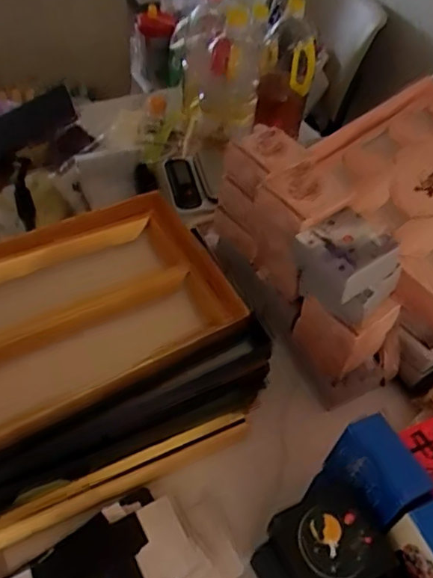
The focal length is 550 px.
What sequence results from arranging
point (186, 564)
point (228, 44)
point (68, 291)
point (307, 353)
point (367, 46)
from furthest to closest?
point (367, 46)
point (228, 44)
point (307, 353)
point (68, 291)
point (186, 564)

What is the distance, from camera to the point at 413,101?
88.2 centimetres

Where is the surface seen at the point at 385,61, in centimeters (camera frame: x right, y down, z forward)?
(41.7, -56.2, 135.4)

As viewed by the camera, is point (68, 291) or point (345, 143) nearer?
point (68, 291)

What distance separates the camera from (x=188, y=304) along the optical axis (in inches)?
27.26

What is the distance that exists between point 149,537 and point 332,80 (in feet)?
3.76

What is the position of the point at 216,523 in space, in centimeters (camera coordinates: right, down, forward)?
(-0.1, 27.2, 66.5)

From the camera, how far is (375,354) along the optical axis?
0.76 m

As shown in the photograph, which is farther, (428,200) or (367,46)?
(367,46)

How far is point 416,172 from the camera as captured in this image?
80.6cm

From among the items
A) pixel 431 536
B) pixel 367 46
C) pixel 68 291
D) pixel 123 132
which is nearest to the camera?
pixel 431 536

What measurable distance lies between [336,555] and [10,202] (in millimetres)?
771

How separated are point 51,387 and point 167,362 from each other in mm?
160

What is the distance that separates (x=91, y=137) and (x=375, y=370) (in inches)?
24.57

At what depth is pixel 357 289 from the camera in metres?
0.63

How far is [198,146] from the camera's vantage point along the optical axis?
0.99 metres

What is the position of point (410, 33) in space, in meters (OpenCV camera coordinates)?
(0.465, -0.615, 1.315)

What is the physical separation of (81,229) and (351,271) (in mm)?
333

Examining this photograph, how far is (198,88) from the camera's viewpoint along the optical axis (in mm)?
1001

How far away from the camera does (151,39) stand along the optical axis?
1.60 metres

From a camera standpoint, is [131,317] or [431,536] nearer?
[431,536]

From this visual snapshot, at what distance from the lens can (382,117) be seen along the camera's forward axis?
0.88 metres

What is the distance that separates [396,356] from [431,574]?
0.30 meters
